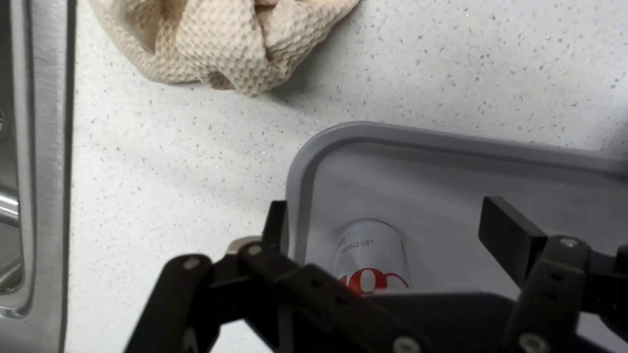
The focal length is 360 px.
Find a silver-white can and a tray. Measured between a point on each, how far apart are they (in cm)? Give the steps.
Silver-white can: at (369, 261), depth: about 24.3 cm
Tray: at (406, 177), depth: about 27.4 cm
Gap across the image: about 6.6 cm
Depth gap = 27.4 - 24.3 = 3.1 cm
Straight-line distance = sqrt(gap across the image^2 + depth gap^2) = sqrt(6.6^2 + 3.1^2) = 7.3 cm
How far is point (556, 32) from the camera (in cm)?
22.1
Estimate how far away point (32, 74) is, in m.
0.270
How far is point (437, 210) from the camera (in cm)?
28.5
